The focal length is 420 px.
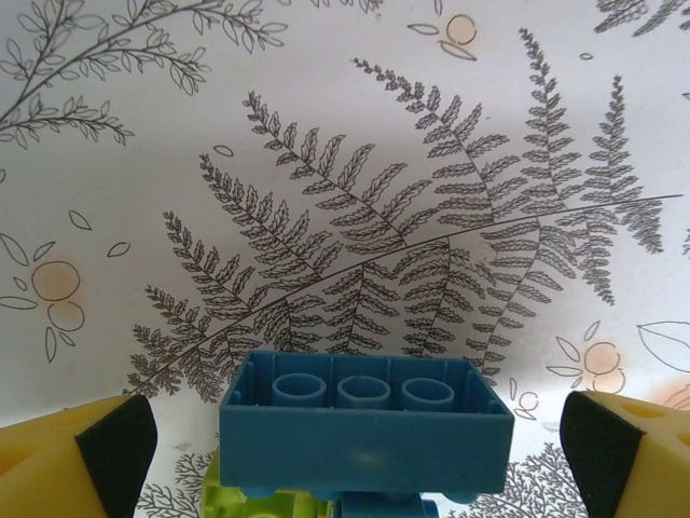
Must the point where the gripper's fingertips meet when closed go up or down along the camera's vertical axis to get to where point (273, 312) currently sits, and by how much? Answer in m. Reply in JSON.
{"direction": "up", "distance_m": 0.020}

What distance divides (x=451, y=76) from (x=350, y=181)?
0.123 feet

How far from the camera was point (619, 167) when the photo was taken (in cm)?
11.3

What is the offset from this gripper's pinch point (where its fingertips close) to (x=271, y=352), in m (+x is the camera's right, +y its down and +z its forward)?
(-0.022, -0.010, 0.018)

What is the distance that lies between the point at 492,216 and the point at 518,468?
0.08 m

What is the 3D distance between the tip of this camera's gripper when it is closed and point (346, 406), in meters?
0.005

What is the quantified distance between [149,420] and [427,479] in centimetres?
6.3

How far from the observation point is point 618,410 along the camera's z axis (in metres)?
0.08

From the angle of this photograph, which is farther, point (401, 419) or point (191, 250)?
point (191, 250)

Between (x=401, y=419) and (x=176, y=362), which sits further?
(x=176, y=362)

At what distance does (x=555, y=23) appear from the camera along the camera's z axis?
4.20 inches

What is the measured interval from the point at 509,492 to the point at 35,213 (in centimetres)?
15.8

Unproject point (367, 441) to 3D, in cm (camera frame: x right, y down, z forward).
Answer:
(0.4, 3.9, 9.0)

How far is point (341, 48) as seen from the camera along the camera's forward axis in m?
0.11

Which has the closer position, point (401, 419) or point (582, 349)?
point (401, 419)

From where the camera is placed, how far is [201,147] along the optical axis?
109mm

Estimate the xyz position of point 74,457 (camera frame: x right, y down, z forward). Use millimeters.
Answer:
(-46, 33, 69)

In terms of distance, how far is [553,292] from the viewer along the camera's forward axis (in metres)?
0.12

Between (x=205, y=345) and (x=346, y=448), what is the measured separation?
51 millimetres

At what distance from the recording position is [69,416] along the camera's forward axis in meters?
0.08

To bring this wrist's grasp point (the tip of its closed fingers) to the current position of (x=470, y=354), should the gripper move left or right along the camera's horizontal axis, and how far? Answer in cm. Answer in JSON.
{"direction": "right", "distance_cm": 3.3}

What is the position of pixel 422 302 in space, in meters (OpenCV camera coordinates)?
(0.020, 0.012, 0.118)

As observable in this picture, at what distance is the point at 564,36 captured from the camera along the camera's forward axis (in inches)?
4.22

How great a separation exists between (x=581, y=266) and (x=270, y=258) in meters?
0.09

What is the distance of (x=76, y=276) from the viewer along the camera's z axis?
11.3 centimetres
